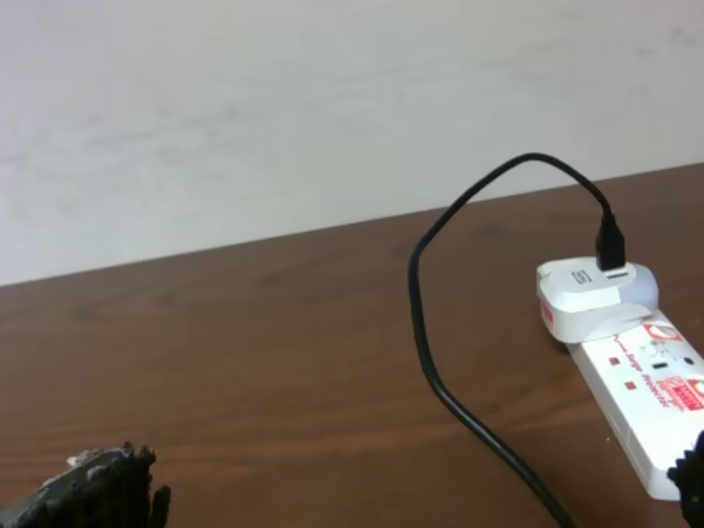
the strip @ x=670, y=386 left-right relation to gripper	right
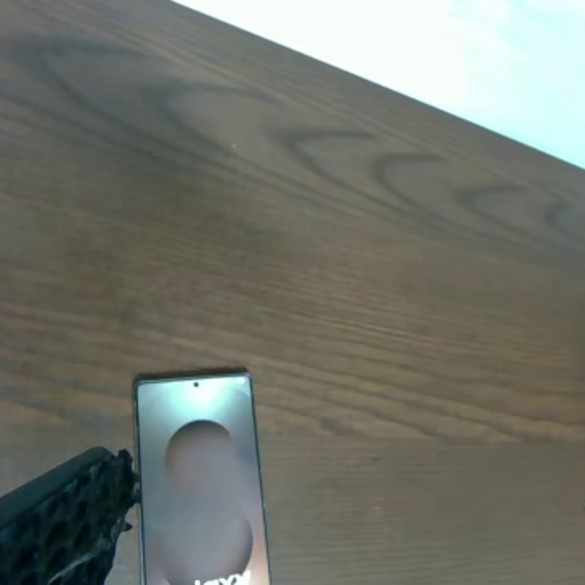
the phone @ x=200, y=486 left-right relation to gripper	left
